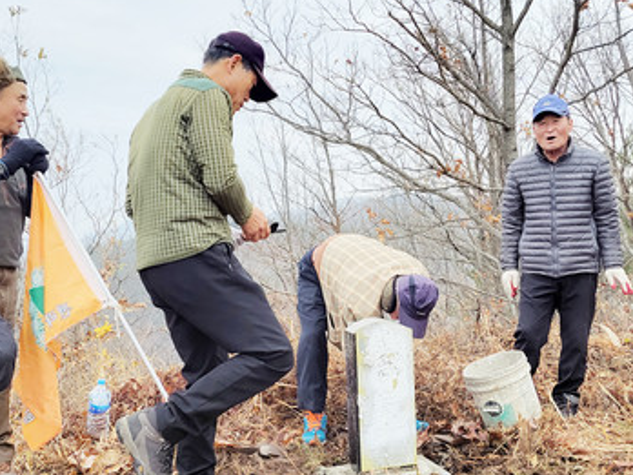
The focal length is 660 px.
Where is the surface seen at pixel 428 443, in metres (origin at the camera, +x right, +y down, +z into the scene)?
(0.70, 1.28, 4.11)

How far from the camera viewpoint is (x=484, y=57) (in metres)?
9.82

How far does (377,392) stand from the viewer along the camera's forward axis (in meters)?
3.64

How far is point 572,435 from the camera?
12.5 feet

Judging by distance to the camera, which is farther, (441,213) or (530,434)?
(441,213)

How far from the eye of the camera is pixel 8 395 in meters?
3.59

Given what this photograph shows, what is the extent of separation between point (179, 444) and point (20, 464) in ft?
4.58

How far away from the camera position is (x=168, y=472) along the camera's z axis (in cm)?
311

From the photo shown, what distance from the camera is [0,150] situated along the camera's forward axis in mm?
3940

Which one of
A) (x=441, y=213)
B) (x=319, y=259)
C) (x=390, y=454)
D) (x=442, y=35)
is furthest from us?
(x=441, y=213)

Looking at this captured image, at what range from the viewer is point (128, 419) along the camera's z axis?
3162mm

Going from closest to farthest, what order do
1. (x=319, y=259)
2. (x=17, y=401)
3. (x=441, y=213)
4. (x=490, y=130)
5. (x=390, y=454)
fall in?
(x=390, y=454), (x=319, y=259), (x=17, y=401), (x=490, y=130), (x=441, y=213)

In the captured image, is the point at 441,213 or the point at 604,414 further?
the point at 441,213

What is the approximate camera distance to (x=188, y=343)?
329 cm

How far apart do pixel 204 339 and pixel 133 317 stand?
714 cm

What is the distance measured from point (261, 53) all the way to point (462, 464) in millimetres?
2517

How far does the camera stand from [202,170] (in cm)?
294

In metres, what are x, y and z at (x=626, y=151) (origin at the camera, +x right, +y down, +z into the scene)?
(4.59, -1.27, 9.64)

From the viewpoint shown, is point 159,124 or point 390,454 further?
point 390,454

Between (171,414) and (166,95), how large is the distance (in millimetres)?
1434

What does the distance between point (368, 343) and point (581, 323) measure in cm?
169

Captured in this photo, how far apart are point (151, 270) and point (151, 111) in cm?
73

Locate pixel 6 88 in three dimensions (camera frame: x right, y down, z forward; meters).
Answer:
(-1.75, -0.84, 3.79)
